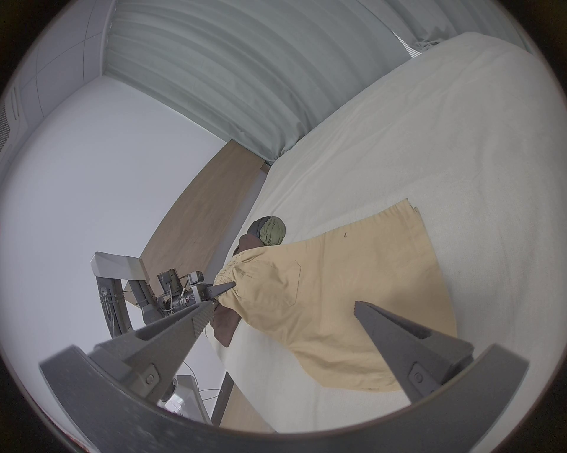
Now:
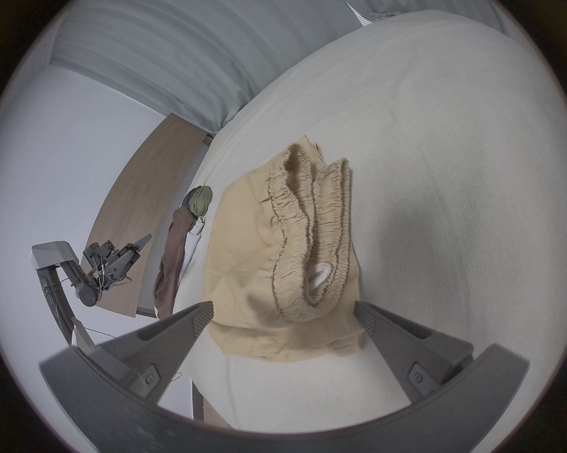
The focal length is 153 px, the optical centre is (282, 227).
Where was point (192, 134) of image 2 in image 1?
[251, 160]
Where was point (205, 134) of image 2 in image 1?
[263, 162]
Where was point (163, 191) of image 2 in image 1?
[224, 213]
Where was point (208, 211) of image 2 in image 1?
[283, 244]
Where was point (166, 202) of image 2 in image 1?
[225, 223]
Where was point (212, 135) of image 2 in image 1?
[269, 163]
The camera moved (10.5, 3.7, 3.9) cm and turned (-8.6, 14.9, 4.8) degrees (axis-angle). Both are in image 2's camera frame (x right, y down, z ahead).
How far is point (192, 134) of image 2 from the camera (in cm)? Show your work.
In image 1: (251, 160)
Lens distortion: too large to triangulate
Depth by eye ≈ 106.6 cm
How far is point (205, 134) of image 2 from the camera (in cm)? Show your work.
In image 1: (263, 162)
Lens distortion: too large to triangulate
Depth by eye ≈ 115.6 cm
